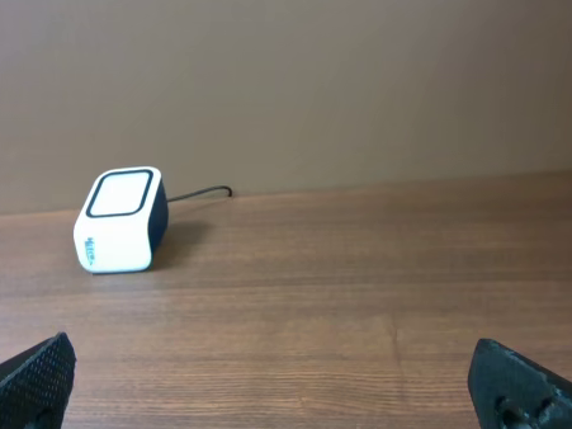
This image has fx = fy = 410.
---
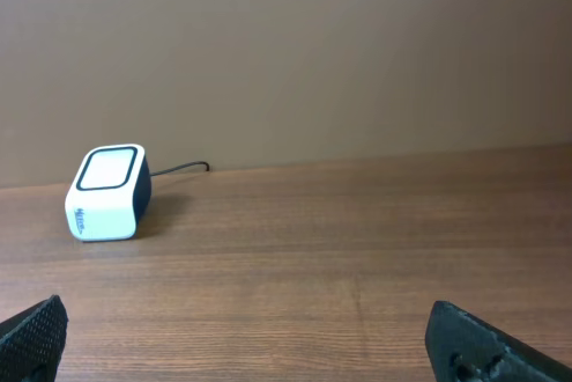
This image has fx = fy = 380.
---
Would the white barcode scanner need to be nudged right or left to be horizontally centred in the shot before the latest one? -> right
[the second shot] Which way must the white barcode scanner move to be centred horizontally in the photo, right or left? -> right
